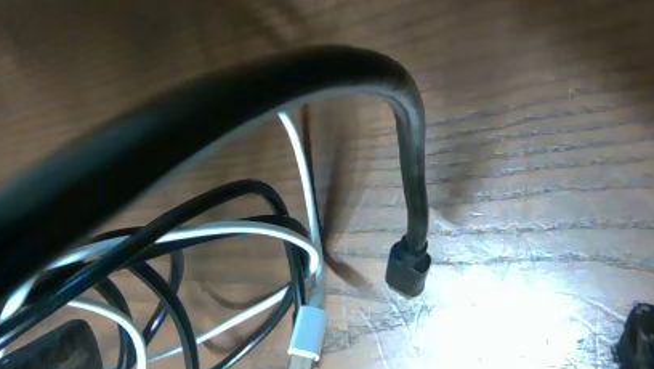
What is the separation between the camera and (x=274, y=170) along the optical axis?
0.194m

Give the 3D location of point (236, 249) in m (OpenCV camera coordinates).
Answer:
(-0.036, 0.026, 0.210)

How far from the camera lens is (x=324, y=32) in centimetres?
17.4

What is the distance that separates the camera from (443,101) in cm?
16.1

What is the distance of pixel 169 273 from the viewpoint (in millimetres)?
228

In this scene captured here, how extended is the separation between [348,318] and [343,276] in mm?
16

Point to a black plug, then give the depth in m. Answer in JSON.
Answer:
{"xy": [407, 268], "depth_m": 0.171}

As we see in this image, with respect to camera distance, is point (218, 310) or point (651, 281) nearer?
point (651, 281)

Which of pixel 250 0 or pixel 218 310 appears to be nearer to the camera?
pixel 250 0

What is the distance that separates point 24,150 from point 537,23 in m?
0.238

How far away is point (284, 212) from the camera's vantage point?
0.183 m

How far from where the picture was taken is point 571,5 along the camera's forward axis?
13.9 cm

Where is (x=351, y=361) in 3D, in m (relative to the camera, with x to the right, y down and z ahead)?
(0.010, 0.067, 0.196)

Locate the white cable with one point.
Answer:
[303, 170]

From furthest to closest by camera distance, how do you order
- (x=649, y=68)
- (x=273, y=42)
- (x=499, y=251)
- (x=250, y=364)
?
(x=250, y=364) > (x=273, y=42) > (x=499, y=251) > (x=649, y=68)

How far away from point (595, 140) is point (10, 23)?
25.2cm

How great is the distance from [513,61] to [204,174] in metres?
0.123

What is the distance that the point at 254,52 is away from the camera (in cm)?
18.8

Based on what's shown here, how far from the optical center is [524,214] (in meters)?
0.156
